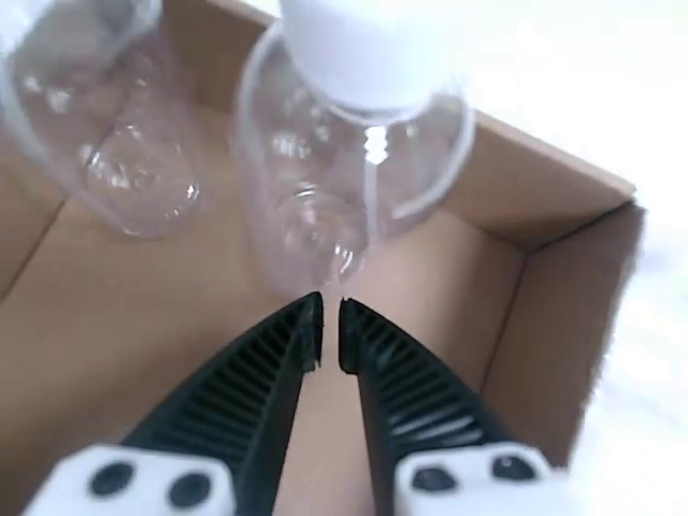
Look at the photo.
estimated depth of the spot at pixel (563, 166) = 13.8 cm
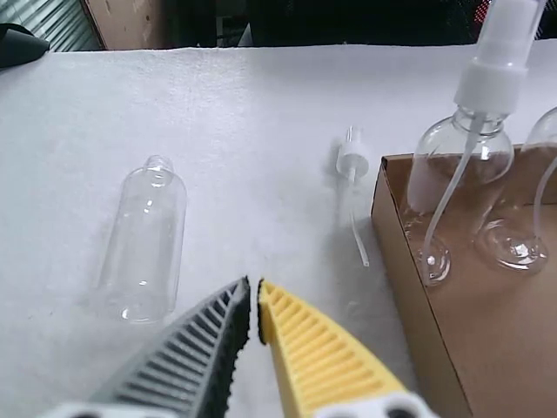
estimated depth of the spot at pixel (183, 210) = 27.6 cm
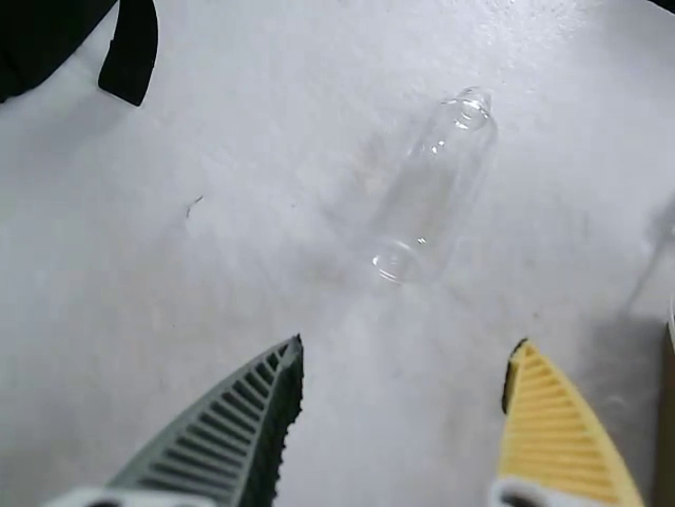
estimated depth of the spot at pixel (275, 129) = 25.6 cm
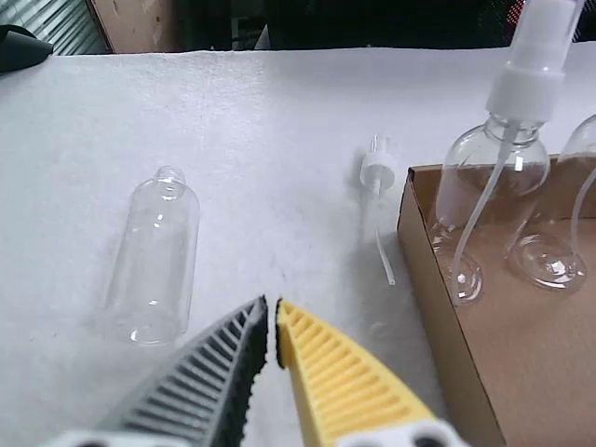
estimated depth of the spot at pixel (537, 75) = 14.3 cm
